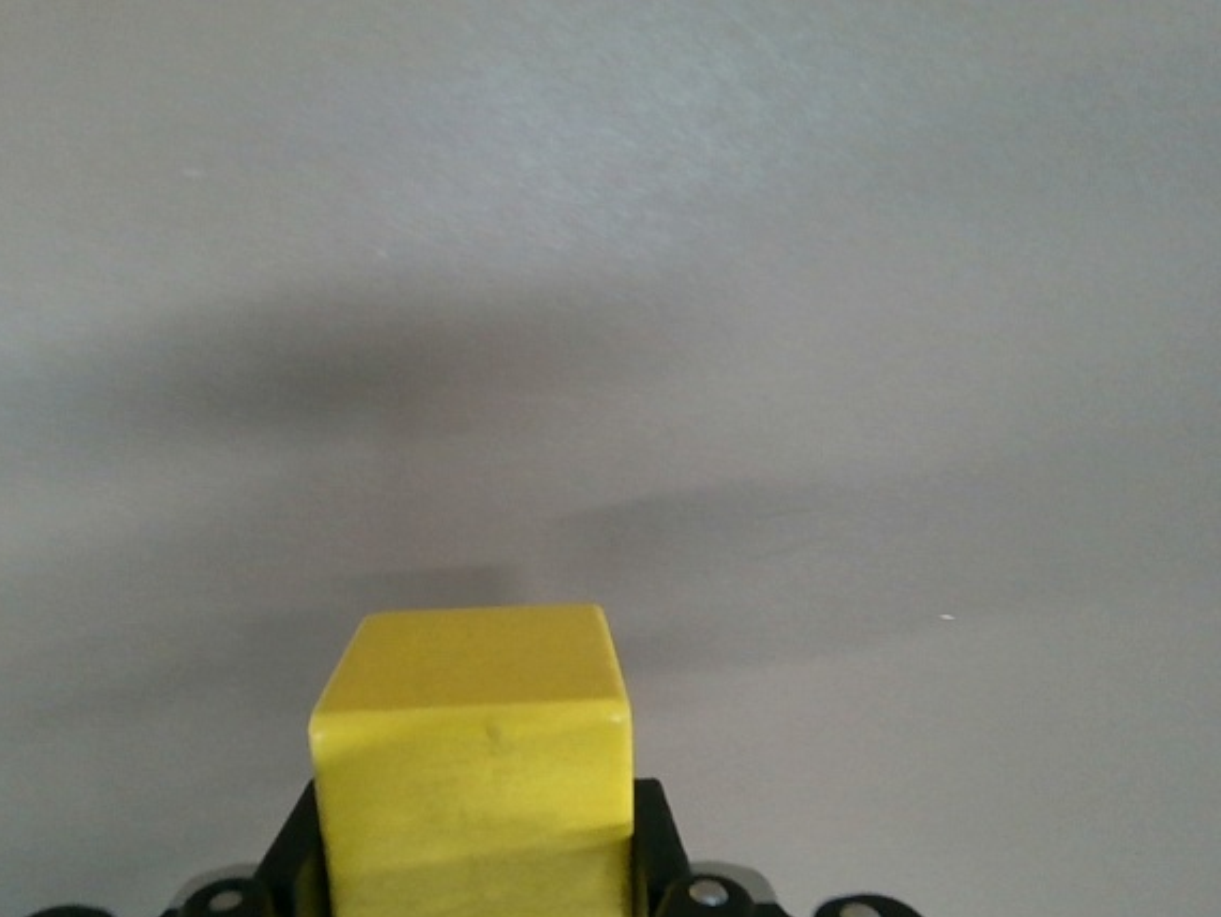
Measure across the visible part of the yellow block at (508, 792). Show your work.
Actual size ≈ 4.7 cm
Endpoints: (320, 800), (630, 787)
Size in the image = √((630 − 320)² + (800 − 787)²) = 310 px
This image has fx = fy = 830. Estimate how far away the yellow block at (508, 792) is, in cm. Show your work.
Depth = focal length × actual size / size in the image = 830 × 4.7 / 310 = 12.6 cm
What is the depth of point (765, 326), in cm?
20.7
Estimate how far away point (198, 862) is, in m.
0.247
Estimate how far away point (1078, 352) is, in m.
0.212
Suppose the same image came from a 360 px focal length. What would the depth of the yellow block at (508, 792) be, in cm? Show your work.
Depth = focal length × actual size / size in the image = 360 × 4.7 / 310 = 5.5 cm
